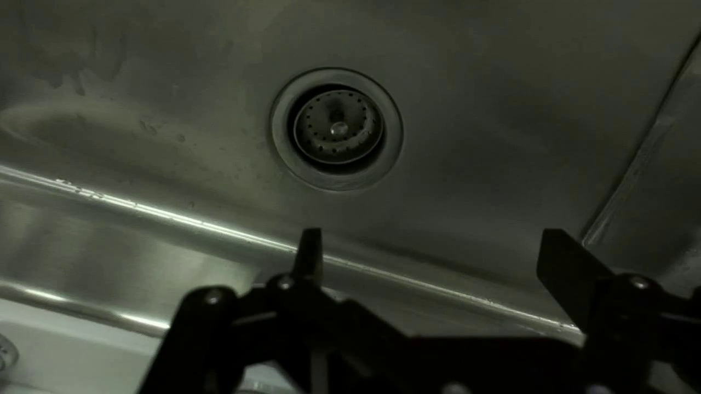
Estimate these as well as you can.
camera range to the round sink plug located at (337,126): 35.8 centimetres.
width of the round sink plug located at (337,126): 7.8 centimetres.
